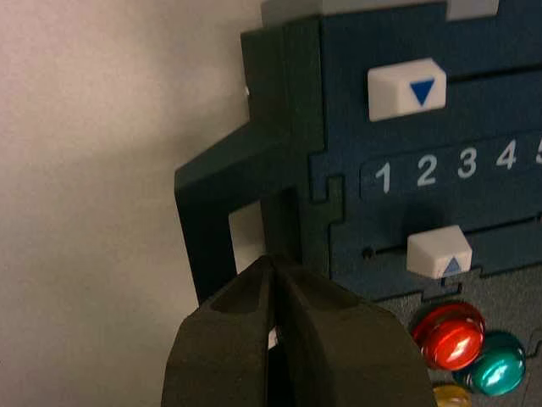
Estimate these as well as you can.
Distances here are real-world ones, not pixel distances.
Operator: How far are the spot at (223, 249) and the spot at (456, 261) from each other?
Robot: Around 7.7 cm
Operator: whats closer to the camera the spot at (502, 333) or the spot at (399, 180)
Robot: The spot at (399, 180)
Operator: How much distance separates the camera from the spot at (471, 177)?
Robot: Around 12.5 cm
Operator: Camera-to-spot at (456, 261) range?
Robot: Around 12.4 cm
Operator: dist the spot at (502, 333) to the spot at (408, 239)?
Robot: Around 8.3 cm
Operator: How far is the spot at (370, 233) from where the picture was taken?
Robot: Around 12.5 cm
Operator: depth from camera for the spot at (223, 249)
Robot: Around 11.1 cm
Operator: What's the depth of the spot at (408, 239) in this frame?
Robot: Around 12.8 cm
